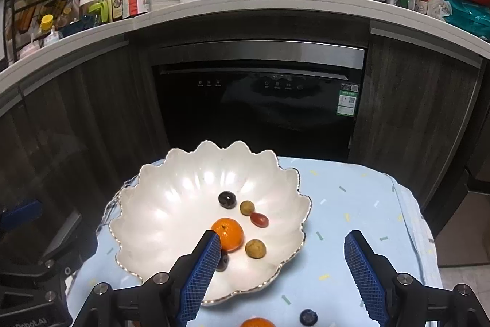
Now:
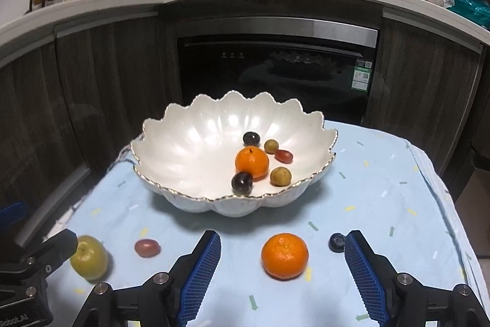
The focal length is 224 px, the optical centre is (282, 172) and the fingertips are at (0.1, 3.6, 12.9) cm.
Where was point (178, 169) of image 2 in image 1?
[157, 239]
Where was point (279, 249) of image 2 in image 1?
out of view
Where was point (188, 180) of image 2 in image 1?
[168, 249]
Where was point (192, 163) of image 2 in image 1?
[171, 230]
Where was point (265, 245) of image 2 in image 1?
out of view
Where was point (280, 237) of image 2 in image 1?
[252, 322]
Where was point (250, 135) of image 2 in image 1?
[225, 195]
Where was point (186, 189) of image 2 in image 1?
[167, 263]
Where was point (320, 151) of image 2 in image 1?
[294, 218]
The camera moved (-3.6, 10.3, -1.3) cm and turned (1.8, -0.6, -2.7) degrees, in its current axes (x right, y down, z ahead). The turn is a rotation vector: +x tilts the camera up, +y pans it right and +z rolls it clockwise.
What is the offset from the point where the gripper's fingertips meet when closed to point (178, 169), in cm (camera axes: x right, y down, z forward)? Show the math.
Same point in image 1: (157, 239)
Lens distortion: too large to triangulate
Estimated depth ≈ 30.2 cm
Right of the camera ≈ -15.2 cm
Down from the camera ≈ -0.4 cm
From the fingertips = (right, down, depth) − fingertips = (-15.2, -0.4, 30.2) − (0.1, 3.6, 12.9) = (-15.3, -4.0, 17.3) cm
Would the fingertips close on that exact spot? no
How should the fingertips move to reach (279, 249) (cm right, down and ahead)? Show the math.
Same point in image 1: out of view, so can't triangulate
Estimated depth ≈ 19.1 cm
Right of the camera ≈ -0.2 cm
Down from the camera ≈ 6.8 cm
From the fingertips = (right, down, depth) − fingertips = (-0.2, 6.8, 19.1) − (0.1, 3.6, 12.9) = (-0.3, 3.2, 6.2) cm
Would the fingertips close on that exact spot? no
